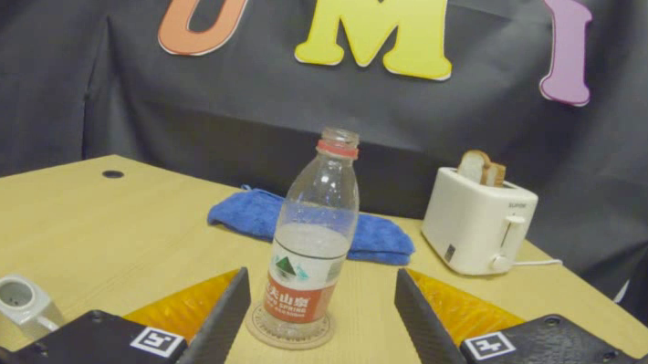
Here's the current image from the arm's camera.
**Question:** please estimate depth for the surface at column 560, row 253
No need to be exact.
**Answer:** Roughly 55 centimeters.

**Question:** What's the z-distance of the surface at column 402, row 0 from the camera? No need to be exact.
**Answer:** Roughly 53 centimeters.

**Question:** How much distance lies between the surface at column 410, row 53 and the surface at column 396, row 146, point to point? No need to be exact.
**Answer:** Straight line: 24 centimeters.

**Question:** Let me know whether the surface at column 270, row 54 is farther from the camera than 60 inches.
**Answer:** no

